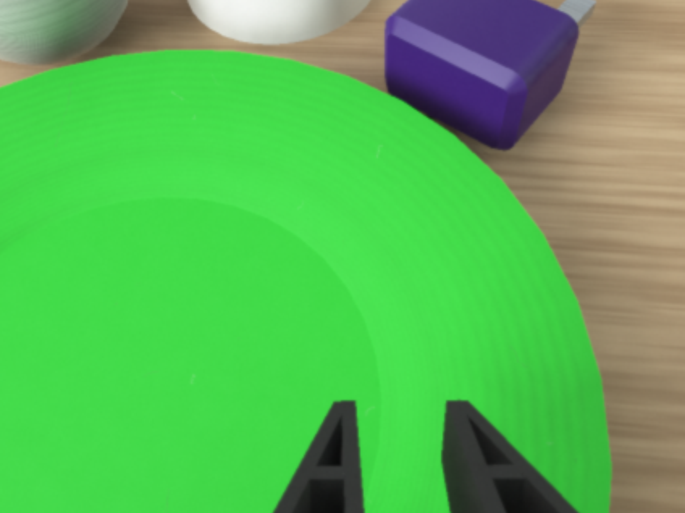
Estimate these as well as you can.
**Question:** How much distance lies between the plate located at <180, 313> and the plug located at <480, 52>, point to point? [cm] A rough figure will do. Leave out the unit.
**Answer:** 8

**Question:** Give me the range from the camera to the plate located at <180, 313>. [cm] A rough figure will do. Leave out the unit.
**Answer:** 14

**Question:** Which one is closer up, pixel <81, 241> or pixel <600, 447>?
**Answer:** pixel <600, 447>

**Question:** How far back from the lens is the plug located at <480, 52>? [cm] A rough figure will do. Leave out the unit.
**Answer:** 14

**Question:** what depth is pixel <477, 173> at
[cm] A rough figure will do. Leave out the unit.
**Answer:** 14

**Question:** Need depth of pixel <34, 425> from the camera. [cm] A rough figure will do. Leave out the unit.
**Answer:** 13

